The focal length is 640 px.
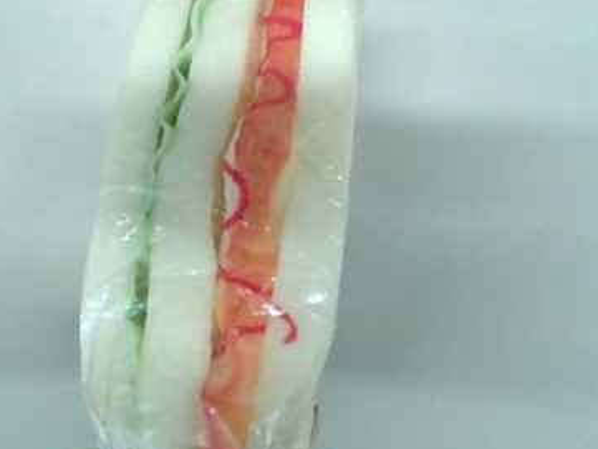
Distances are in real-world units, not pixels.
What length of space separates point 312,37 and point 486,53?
13.7 centimetres

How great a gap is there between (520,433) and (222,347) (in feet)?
0.753

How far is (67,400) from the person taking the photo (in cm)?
27.1

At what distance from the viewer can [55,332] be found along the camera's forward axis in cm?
26.1

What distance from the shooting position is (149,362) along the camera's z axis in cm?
10.8

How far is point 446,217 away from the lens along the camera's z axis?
26.0 centimetres

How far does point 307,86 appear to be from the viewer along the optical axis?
0.121m

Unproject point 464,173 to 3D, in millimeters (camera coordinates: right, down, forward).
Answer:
(64, -20, 255)

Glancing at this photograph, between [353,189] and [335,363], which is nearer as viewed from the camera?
[353,189]

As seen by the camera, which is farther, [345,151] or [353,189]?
[353,189]

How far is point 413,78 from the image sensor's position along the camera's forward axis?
0.793 feet

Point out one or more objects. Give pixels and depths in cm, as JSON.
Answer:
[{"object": "sandwich", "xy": [226, 259], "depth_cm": 11.5}, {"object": "tray", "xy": [555, 227], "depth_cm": 26.6}]

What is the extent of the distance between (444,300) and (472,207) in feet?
0.135

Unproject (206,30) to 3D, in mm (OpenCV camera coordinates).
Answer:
(-18, -38, 125)

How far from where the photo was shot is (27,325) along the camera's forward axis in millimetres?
259

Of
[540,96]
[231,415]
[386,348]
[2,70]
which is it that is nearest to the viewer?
[231,415]

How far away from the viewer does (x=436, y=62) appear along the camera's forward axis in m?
0.241

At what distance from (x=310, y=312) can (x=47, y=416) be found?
20.8 cm
